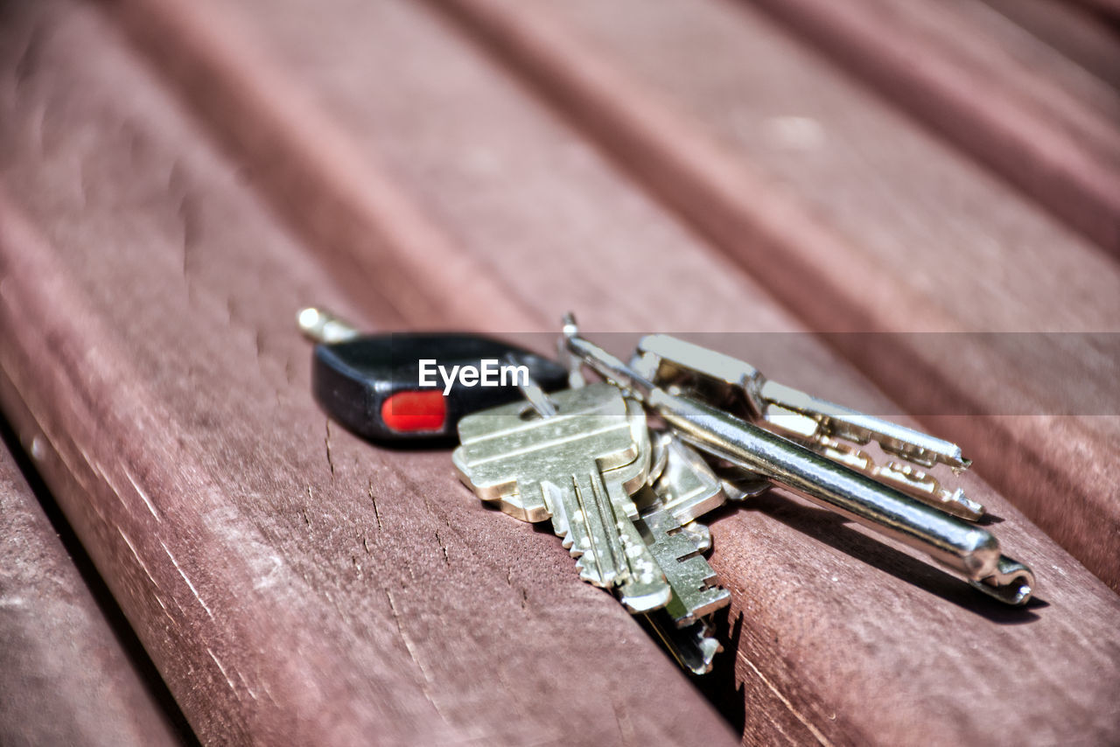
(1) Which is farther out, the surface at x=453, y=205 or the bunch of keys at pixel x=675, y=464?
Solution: the surface at x=453, y=205
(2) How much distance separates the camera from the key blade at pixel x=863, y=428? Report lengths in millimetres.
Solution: 184 millimeters
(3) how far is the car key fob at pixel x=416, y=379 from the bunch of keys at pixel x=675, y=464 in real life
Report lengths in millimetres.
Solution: 48 millimeters
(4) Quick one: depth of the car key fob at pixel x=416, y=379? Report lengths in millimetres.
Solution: 191 millimeters
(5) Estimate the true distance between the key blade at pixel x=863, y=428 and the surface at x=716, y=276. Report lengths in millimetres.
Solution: 73 millimeters
